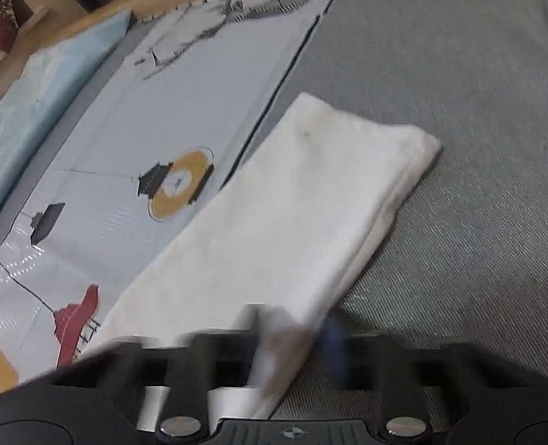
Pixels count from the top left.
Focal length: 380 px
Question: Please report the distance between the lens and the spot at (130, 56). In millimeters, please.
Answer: Around 502 mm.

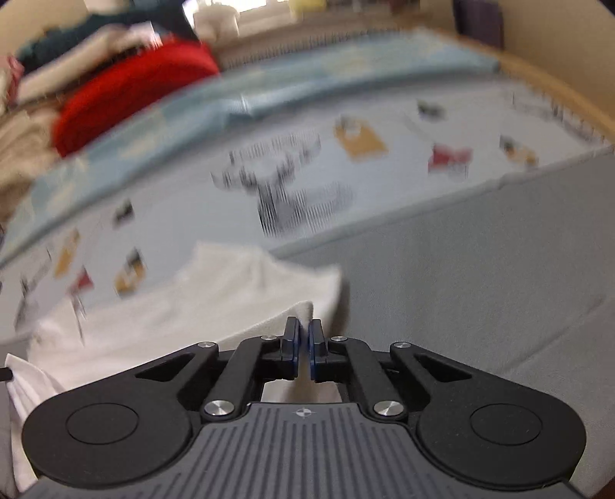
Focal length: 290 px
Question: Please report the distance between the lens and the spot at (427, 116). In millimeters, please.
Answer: Around 442 mm.

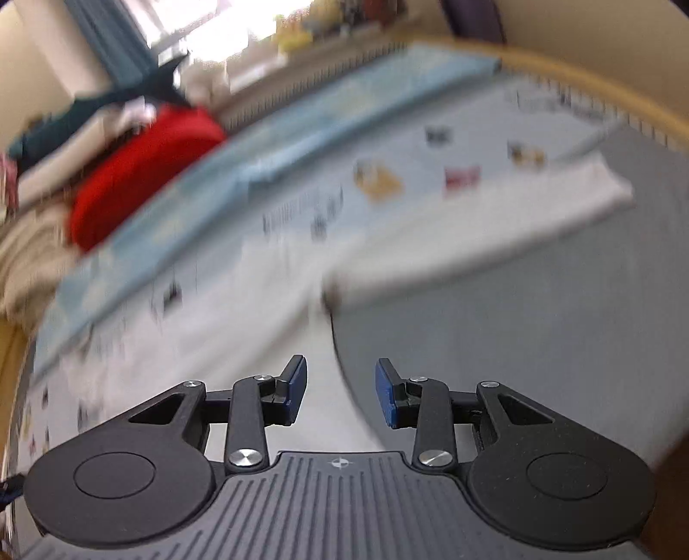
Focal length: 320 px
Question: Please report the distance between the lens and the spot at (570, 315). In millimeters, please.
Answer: Around 261 mm.

